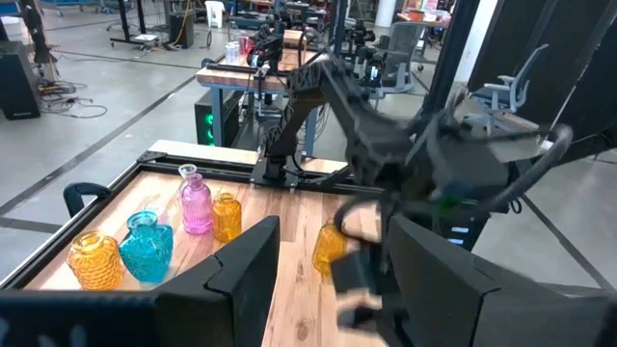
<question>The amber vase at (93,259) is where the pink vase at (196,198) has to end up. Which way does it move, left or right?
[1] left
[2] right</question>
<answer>[1] left</answer>
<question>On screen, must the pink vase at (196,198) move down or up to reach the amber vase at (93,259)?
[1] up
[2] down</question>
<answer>[2] down</answer>
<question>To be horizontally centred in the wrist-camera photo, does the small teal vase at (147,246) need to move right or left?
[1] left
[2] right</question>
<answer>[2] right</answer>
